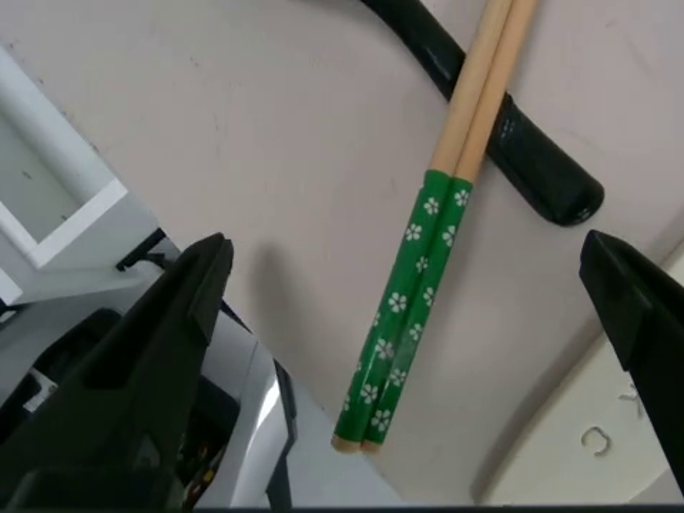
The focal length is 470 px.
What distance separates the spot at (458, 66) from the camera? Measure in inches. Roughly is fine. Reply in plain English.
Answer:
The spot at (458, 66) lies at roughly 5 inches from the camera.
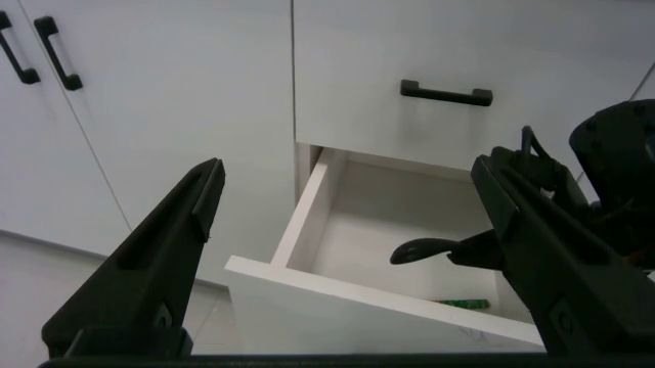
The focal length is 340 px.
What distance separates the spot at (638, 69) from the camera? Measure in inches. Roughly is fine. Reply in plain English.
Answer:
The spot at (638, 69) lies at roughly 13 inches from the camera.
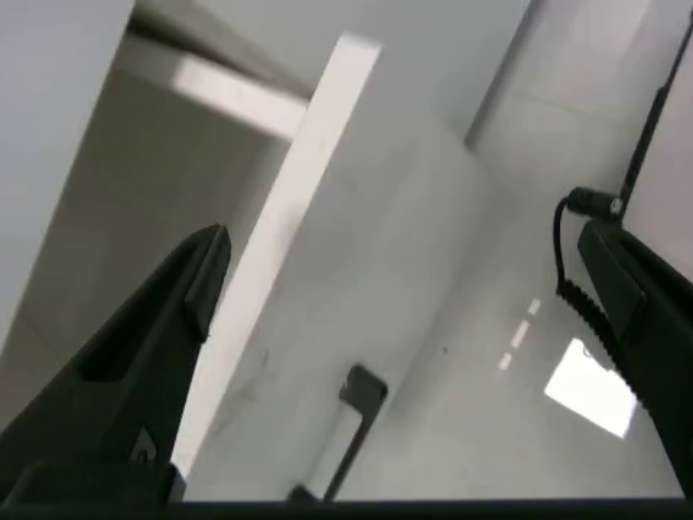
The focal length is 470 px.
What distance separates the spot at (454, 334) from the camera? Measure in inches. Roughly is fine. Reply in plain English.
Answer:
The spot at (454, 334) lies at roughly 25 inches from the camera.
